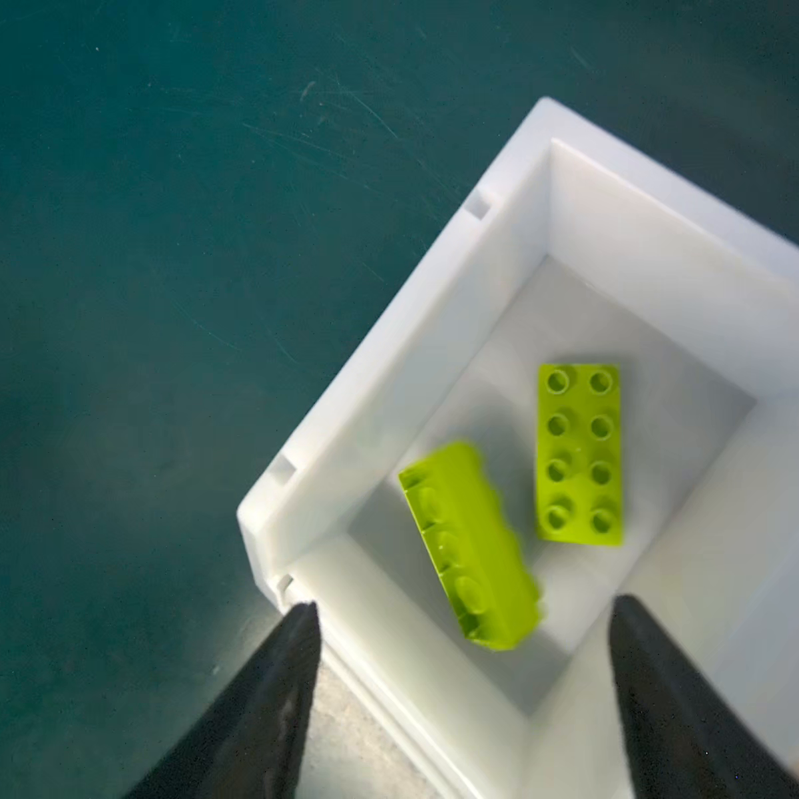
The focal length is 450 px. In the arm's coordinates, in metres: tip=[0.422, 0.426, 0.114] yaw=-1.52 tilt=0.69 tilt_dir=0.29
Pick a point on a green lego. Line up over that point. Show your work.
Green lego: pixel (471, 542)
Going straight down, the gripper lands at: (481, 559)
Gap right in the picture: about -0.003 m
Gap up in the picture: about 0.005 m
Picture right, in the arm's axes = (cos(yaw), sin(yaw)) = (cos(-1.52), sin(-1.52)) = (0.051, -0.999)
Picture up, in the arm's axes = (-sin(yaw), cos(yaw)) = (0.999, 0.051)
Move = gap right * picture right + gap up * picture up = -0.003 * (0.051, -0.999) + 0.005 * (0.999, 0.051) = (0.005, 0.003) m
New position = tip + move = (0.422, 0.426) + (0.005, 0.003) = (0.427, 0.429) m
Distance to move = sqrt(0.005^2 + 0.003^2) = 0.006 m
Lined up to begin with (within 0.02 m)? 0.006 < 0.02, so yes
